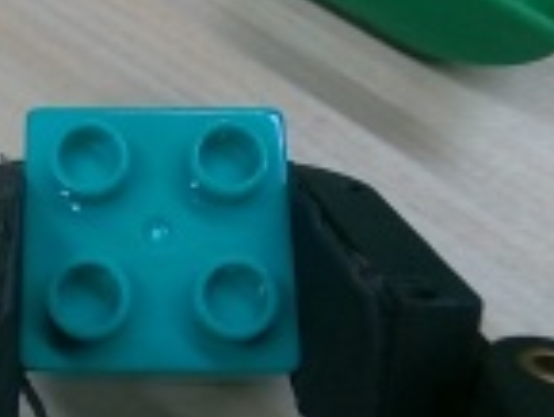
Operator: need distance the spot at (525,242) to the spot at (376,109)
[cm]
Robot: 2.9
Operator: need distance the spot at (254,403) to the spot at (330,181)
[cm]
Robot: 3.8
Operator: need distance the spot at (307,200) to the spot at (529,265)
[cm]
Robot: 5.1
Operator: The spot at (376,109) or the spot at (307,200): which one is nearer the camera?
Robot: spot at (307,200)
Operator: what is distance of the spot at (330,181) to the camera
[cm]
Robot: 9.8
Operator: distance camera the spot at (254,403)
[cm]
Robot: 12.0
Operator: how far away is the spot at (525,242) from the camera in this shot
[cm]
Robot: 13.3
